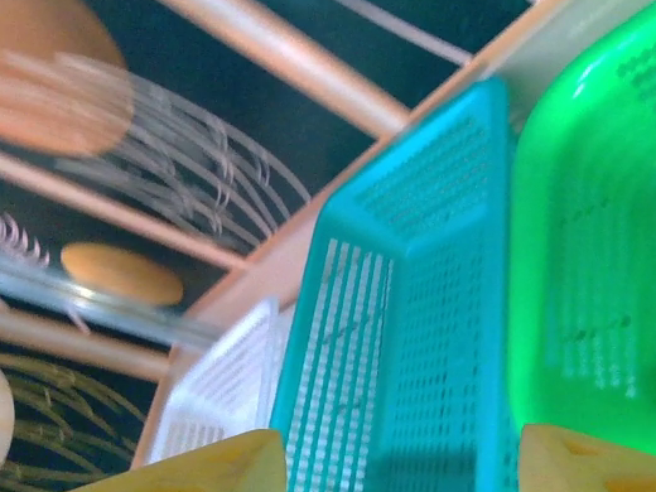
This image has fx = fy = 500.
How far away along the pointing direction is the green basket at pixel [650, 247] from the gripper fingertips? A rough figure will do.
around 9 in
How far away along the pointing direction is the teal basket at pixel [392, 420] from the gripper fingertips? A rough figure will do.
around 11 in
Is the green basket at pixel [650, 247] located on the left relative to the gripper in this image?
no
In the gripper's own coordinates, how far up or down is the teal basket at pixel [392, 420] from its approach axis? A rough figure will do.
down 10 in
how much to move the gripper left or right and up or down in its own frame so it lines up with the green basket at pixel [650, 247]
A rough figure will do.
right 7 in; down 2 in
